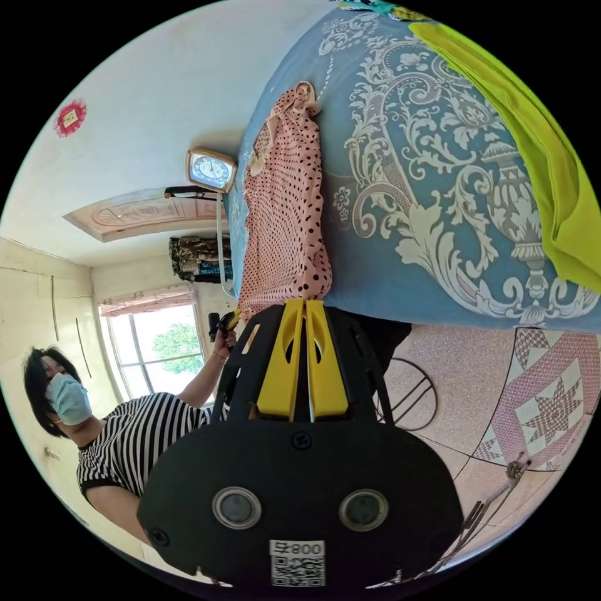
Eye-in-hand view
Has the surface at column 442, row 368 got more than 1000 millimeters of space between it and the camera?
no
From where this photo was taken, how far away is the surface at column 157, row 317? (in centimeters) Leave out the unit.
257.3
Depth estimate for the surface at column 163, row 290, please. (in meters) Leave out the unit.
2.413
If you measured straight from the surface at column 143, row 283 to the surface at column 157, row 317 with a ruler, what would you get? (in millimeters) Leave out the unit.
661
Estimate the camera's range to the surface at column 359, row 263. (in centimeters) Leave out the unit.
21.4
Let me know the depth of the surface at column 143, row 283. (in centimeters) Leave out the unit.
230.1
